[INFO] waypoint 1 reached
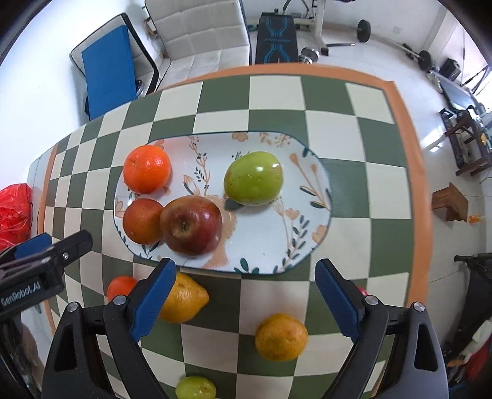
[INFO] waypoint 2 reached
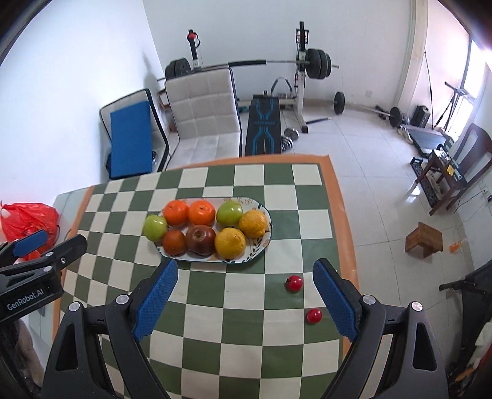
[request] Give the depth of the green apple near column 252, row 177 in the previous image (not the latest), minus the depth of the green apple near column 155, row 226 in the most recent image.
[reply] -20.0 centimetres
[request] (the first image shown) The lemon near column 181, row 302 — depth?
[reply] about 17.1 centimetres
